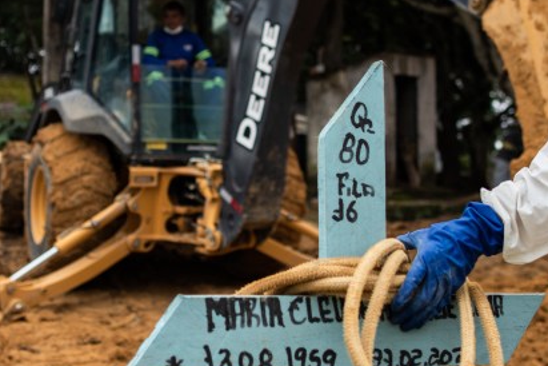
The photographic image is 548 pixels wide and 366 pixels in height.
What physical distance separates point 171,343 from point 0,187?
8.41 metres

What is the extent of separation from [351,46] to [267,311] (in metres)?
13.2

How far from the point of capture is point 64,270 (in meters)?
6.47

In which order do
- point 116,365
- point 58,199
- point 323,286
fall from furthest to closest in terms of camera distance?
1. point 58,199
2. point 116,365
3. point 323,286

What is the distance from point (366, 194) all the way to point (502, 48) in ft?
6.46

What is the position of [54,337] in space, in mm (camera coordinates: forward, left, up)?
(6028, 1483, -1032)

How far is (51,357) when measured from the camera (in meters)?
5.56

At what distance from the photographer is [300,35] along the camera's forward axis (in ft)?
17.3

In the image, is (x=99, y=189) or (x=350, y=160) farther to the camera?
(x=99, y=189)

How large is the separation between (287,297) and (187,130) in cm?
518

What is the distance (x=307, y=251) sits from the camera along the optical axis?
25.8 ft

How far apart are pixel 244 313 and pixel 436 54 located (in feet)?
45.1

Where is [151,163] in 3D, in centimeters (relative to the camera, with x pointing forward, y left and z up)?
(668, 92, 15)

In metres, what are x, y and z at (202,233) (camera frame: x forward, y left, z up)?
(6.39, 0.52, -0.35)

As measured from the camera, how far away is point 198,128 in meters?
6.93

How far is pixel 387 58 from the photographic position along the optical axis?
558 inches

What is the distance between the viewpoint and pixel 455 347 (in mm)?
1943

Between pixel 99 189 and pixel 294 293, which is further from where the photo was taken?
pixel 99 189

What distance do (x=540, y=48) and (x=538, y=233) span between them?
76.7 inches

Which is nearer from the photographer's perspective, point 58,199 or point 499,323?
point 499,323

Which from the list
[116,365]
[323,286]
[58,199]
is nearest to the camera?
[323,286]

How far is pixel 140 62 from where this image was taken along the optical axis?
6695mm

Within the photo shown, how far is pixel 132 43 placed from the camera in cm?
681
